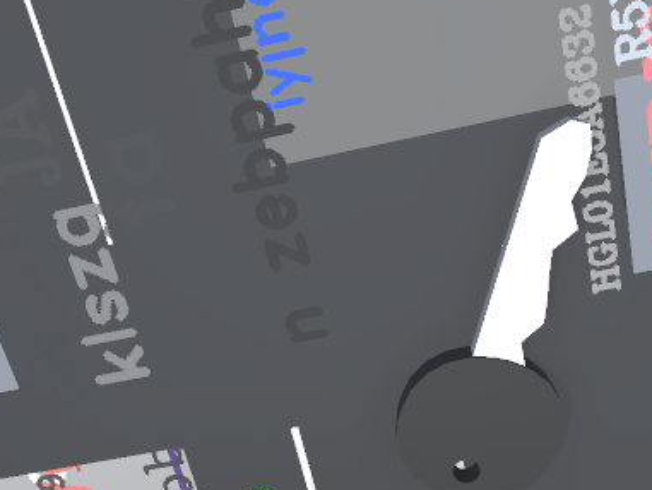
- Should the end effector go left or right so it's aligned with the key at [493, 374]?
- Right, judging by the image.
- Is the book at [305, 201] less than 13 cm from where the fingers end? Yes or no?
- yes
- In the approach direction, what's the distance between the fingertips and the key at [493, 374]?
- Estimated 1 cm.
